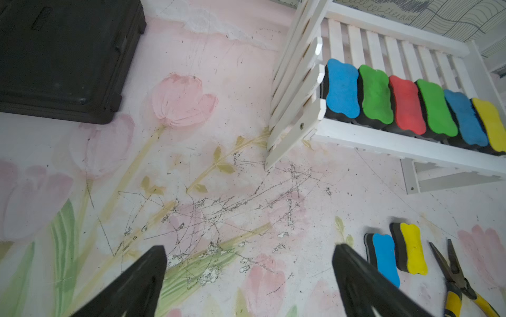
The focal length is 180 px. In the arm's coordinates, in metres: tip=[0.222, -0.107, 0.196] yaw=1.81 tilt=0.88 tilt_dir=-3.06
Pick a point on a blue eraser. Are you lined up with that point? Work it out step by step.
Blue eraser: pixel (340, 90)
Where the gripper would land if lowered vertically: (226, 241)
Gap right in the image: about 0.104 m
Gap up in the image: about 0.140 m
Image right, in the arm's axes = (cos(yaw), sin(yaw)) = (cos(1.81), sin(1.81)) = (-0.237, 0.972)
Image up, in the arm's axes = (-sin(yaw), cos(yaw)) = (-0.972, -0.237)
Move = gap right * image right + gap up * image up = 0.104 * (-0.237, 0.972) + 0.140 * (-0.972, -0.237) = (-0.161, 0.068) m
Target = tip + move = (0.222, -0.107) + (-0.161, 0.068) = (0.061, -0.039) m
Distance to move = sqrt((-0.161)^2 + 0.068^2) = 0.175 m
Lined up (within 0.02 m)? 0.175 >= 0.02, so no
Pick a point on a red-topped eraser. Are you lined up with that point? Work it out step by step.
Red-topped eraser: pixel (406, 106)
Where the gripper would land if lowered vertically: (226, 241)
Gap right in the image: about 0.183 m
Gap up in the image: about 0.130 m
Image right, in the arm's axes = (cos(yaw), sin(yaw)) = (cos(1.81), sin(1.81)) = (-0.237, 0.972)
Image up, in the arm's axes = (-sin(yaw), cos(yaw)) = (-0.972, -0.237)
Move = gap right * image right + gap up * image up = 0.183 * (-0.237, 0.972) + 0.130 * (-0.972, -0.237) = (-0.170, 0.147) m
Target = tip + move = (0.222, -0.107) + (-0.170, 0.147) = (0.052, 0.040) m
Distance to move = sqrt((-0.170)^2 + 0.147^2) = 0.225 m
Lined up (within 0.02 m)? 0.225 >= 0.02, so no
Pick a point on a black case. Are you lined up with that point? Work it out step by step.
Black case: pixel (69, 42)
Where the gripper would land if lowered vertically: (226, 241)
Gap right in the image: about -0.232 m
Gap up in the image: about 0.239 m
Image right, in the arm's axes = (cos(yaw), sin(yaw)) = (cos(1.81), sin(1.81)) = (-0.237, 0.972)
Image up, in the arm's axes = (-sin(yaw), cos(yaw)) = (-0.972, -0.237)
Move = gap right * image right + gap up * image up = -0.232 * (-0.237, 0.972) + 0.239 * (-0.972, -0.237) = (-0.177, -0.282) m
Target = tip + move = (0.222, -0.107) + (-0.177, -0.282) = (0.045, -0.389) m
Distance to move = sqrt((-0.177)^2 + (-0.282)^2) = 0.333 m
Lined up (within 0.02 m)? 0.333 >= 0.02, so no
